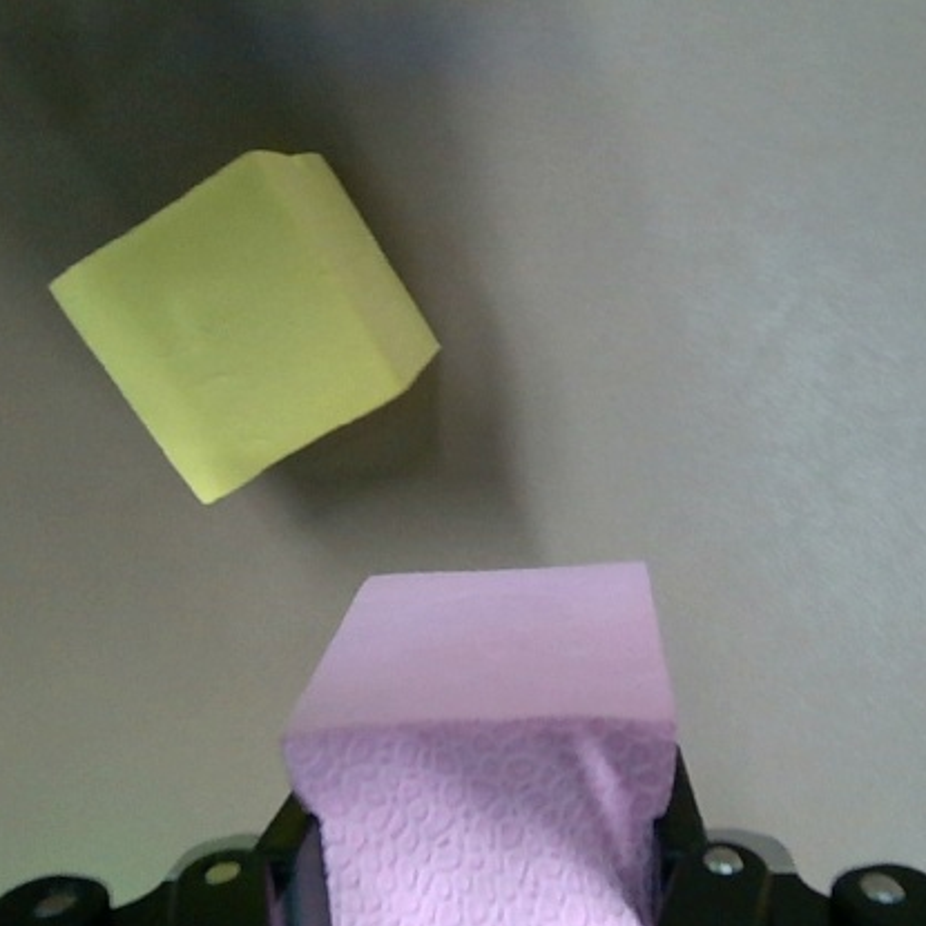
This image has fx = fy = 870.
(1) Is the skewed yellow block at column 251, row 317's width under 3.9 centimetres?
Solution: Nope
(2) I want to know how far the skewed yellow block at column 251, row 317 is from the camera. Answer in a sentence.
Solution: Along the camera's viewing axis, the skewed yellow block at column 251, row 317 is 19.3 centimetres out.
